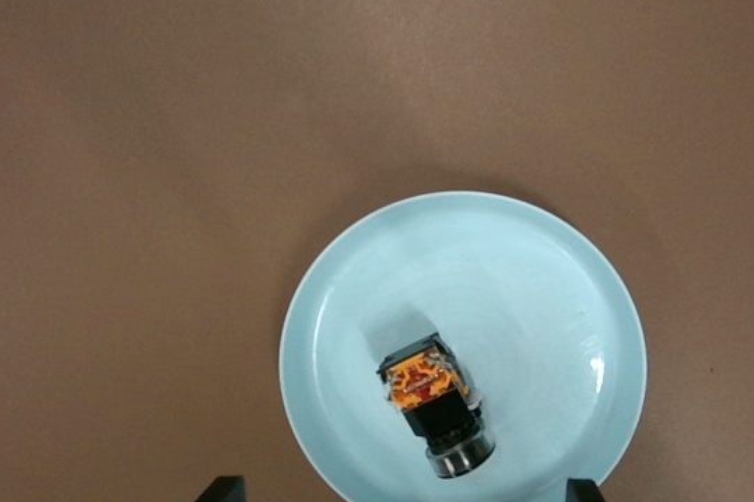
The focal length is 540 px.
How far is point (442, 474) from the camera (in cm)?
27.0
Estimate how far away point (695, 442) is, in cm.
29.5
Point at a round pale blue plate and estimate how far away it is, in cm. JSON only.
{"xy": [480, 269], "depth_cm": 27.9}
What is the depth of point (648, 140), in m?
0.266
